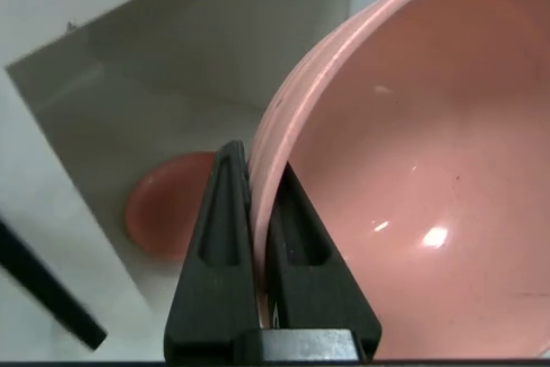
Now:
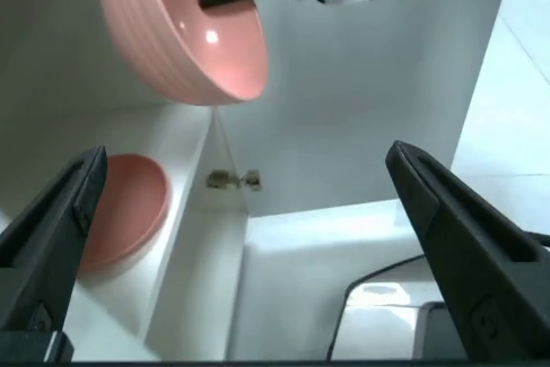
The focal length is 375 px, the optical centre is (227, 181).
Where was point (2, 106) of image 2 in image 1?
[137, 63]
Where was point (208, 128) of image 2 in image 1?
hidden
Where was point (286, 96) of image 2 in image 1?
hidden
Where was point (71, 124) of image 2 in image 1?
[190, 100]
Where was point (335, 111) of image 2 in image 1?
hidden
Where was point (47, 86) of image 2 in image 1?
[182, 58]
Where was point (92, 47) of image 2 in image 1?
[235, 36]
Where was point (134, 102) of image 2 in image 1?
[257, 100]
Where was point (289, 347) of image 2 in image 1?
out of view
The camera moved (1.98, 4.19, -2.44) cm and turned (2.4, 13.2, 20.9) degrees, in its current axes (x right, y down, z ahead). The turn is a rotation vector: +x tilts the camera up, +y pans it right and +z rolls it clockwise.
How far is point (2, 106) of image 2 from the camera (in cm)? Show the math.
Match in image 1: (137, 63)
Lens distortion: small
With the camera's turn undone = (137, 63) rotated by (-2.4, -13.2, -20.9) degrees = (4, 129)
Disparity in y = 129 − 106 = 23 px
Pixels from centre = 129 − 181 = -52 px
Depth = (focal length × move down − pixels from centre × move ahead) / disparity = (375 × 4.19 − (-52) × (-2.44)) / 23 = (1571.25 − 126.88) / 23 = 1444.37 / 23 = 62.8 cm
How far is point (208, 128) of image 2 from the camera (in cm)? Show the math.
Match in image 1: hidden, so can't triangulate
Depth by eye ≈ 58.8 cm
